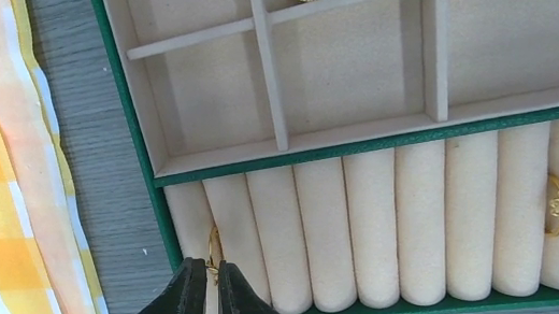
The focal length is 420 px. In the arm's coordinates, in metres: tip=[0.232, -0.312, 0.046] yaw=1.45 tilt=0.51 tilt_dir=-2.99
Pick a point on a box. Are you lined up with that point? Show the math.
Box: at (241, 77)
Where the gripper would land: (219, 242)
Error right in the picture ≈ 0.007 m
Error up in the picture ≈ 0.063 m
Picture right, in the arm's axes = (cos(yaw), sin(yaw)) = (cos(1.45), sin(1.45)) = (0.121, 0.993)
Picture up, in the arm's axes = (-sin(yaw), cos(yaw)) = (-0.993, 0.121)
Move = error right × picture right + error up × picture up = 0.007 × (0.121, 0.993) + 0.063 × (-0.993, 0.121) = (-0.062, 0.015) m
Goal = tip + move = (0.232, -0.312) + (-0.062, 0.015) = (0.170, -0.297) m
Distance to move = √((-0.062)² + 0.015²) = 0.064 m
Lined up (within 0.02 m)? 0.064 ≥ 0.02, so no
